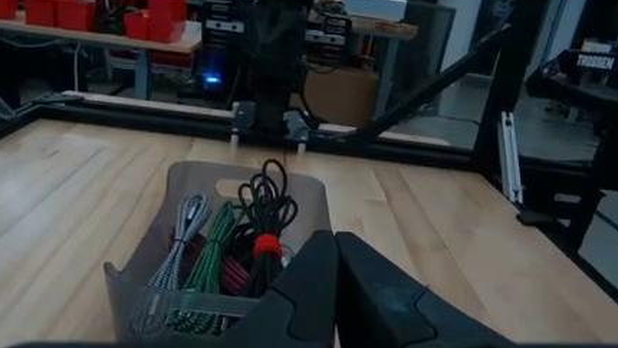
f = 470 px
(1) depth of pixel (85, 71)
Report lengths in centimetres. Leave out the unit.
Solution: 288.5
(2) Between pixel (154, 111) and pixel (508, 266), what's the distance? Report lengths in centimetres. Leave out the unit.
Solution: 59.8
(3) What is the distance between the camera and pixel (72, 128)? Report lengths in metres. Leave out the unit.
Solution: 0.702
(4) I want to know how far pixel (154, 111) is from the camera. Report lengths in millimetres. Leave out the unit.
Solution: 794
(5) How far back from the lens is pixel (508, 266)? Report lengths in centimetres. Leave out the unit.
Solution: 50.8
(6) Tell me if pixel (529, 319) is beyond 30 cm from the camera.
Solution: yes
